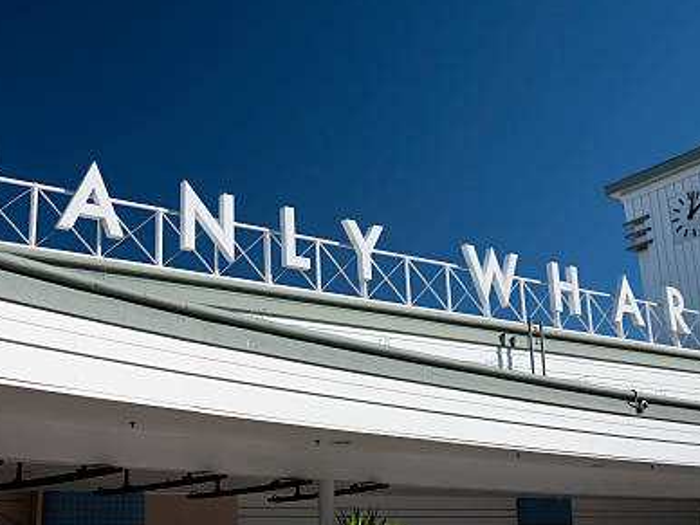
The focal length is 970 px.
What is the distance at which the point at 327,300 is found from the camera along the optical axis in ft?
64.6

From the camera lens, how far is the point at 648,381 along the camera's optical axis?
81.7 feet

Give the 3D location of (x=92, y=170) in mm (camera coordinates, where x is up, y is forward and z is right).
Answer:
(1675, 17739, -4679)

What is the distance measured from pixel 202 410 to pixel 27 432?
2.20m

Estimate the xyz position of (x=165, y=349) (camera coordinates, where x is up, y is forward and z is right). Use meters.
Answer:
(-0.95, 10.78, -2.04)

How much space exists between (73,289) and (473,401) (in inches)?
256

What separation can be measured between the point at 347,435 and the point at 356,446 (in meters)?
1.26

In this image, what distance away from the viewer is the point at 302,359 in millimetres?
12257

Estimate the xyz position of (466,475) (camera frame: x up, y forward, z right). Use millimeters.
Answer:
(-3666, 16778, 2005)

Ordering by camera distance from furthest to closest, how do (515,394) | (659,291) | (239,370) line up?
(659,291) > (515,394) > (239,370)

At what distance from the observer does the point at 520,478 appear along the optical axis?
59.0 ft

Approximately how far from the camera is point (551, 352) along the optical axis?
22.8 m

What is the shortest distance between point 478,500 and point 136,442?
13.1m

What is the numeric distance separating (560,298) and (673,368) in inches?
155

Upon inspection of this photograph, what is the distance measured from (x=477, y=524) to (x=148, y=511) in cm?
852

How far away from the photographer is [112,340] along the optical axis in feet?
33.7

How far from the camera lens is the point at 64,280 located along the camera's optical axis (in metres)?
9.84

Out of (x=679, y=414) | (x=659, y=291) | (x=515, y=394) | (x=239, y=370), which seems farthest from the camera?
(x=659, y=291)

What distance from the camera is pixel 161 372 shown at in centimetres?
1068

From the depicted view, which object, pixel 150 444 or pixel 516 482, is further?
pixel 516 482

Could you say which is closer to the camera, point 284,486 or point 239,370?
point 239,370

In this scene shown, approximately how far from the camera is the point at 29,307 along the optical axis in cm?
952

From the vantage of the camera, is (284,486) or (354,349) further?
(284,486)
